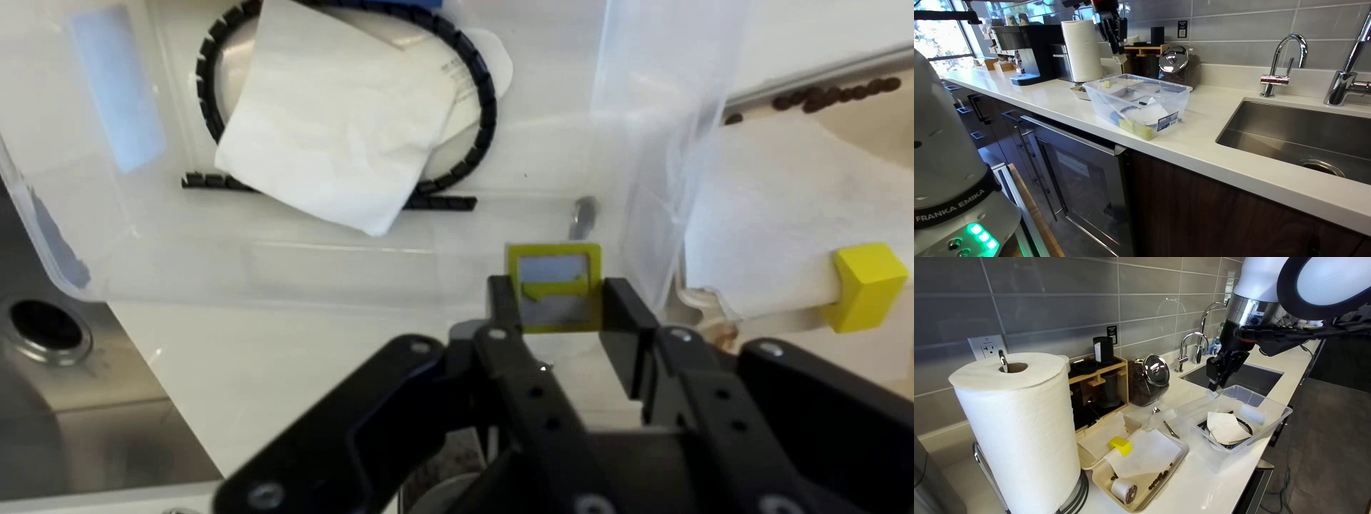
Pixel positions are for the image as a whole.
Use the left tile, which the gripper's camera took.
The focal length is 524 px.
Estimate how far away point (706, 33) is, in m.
0.310
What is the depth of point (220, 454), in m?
0.541
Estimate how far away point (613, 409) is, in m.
0.480
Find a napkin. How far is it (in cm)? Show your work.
Location: (335, 122)
Edge pixels: (246, 81), (425, 164)
Apparent size = sqrt((425 - 246)^2 + (164 - 81)^2) = 197 px
Physical size ≈ 12.2 cm
Depth = focal length * physical size / apparent size = 524 * 12.2 / 197 = 32.5 cm
